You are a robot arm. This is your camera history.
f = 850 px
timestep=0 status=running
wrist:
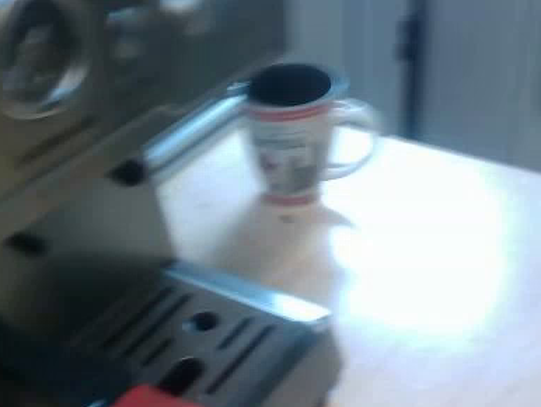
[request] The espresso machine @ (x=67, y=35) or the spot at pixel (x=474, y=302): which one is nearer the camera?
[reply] the espresso machine @ (x=67, y=35)
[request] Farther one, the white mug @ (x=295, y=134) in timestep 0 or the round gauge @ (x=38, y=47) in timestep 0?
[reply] the white mug
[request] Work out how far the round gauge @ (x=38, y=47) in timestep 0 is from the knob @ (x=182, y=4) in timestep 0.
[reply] 6.8 cm
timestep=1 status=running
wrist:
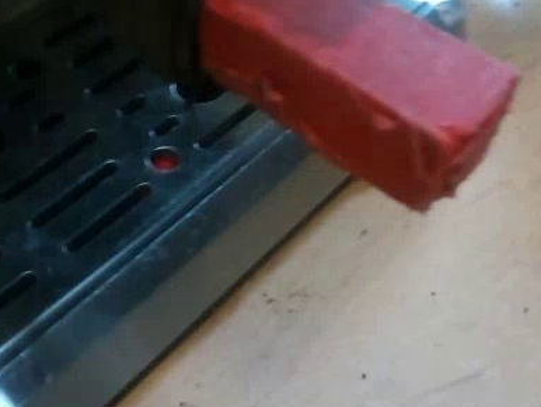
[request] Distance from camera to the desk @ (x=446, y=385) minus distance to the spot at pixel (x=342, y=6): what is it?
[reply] 17.3 cm
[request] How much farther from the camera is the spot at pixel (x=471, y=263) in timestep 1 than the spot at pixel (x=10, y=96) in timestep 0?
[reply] 5.7 cm
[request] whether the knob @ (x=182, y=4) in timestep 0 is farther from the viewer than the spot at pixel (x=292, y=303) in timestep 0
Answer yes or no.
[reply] no
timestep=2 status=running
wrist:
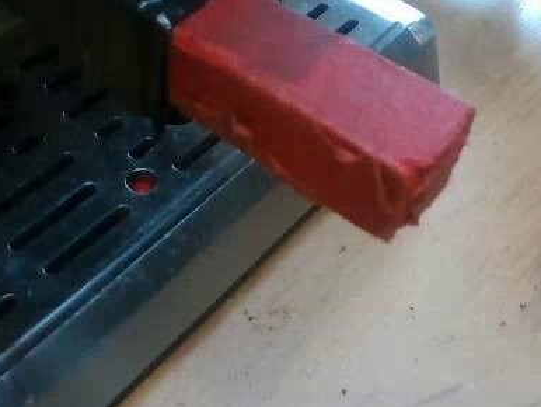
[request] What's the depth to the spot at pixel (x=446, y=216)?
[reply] 37.1 cm
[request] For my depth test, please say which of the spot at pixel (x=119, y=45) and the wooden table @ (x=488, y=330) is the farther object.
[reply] the wooden table @ (x=488, y=330)
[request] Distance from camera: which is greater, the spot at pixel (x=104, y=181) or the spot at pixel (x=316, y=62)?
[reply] the spot at pixel (x=104, y=181)
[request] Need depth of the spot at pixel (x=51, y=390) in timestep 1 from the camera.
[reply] 24.4 cm
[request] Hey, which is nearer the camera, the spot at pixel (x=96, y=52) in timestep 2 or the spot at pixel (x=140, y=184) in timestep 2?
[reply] the spot at pixel (x=96, y=52) in timestep 2
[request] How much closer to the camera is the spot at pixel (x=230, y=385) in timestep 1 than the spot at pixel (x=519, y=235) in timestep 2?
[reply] 6.6 cm
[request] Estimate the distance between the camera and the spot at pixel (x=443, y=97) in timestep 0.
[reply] 158.2 cm
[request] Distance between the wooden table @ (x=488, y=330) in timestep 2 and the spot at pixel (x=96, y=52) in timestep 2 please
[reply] 23.1 cm
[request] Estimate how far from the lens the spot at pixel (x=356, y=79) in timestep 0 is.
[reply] 148.4 cm
